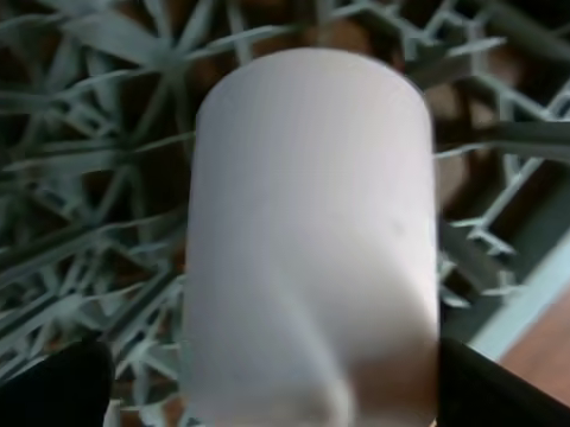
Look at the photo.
[request] to get to the pink cup at column 308, row 214, which way does the gripper go and how far on each axis
[1] right: 8mm; up: 37mm; forward: 2mm
[2] right: 8mm; down: 37mm; forward: 2mm
[reply] [1] right: 8mm; up: 37mm; forward: 2mm
